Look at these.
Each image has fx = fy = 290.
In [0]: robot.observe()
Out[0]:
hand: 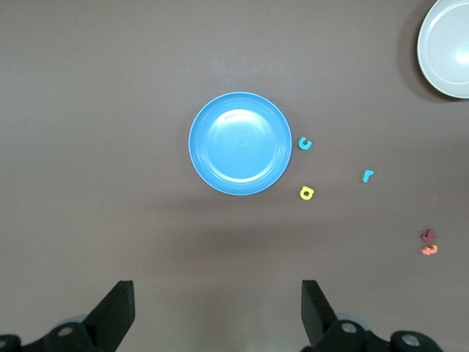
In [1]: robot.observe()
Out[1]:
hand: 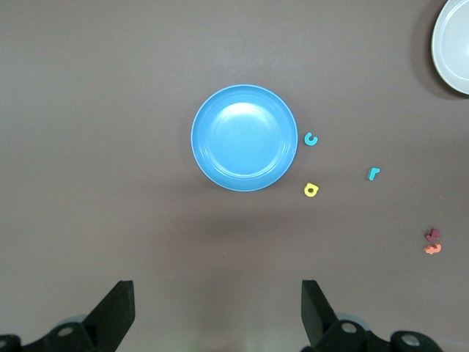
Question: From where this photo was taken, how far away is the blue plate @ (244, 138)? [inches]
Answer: Approximately 21.6 inches

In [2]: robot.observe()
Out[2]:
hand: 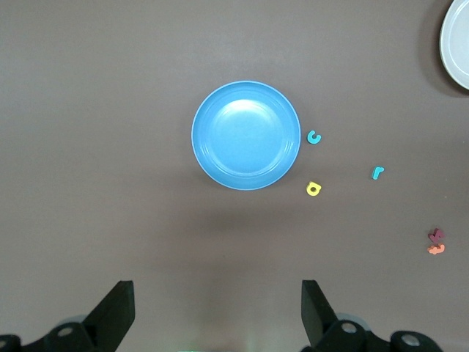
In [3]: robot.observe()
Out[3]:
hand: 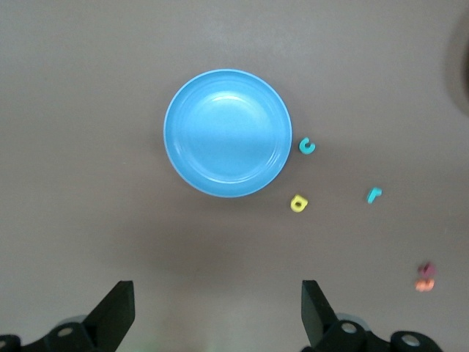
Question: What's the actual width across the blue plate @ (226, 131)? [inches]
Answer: Approximately 7.9 inches

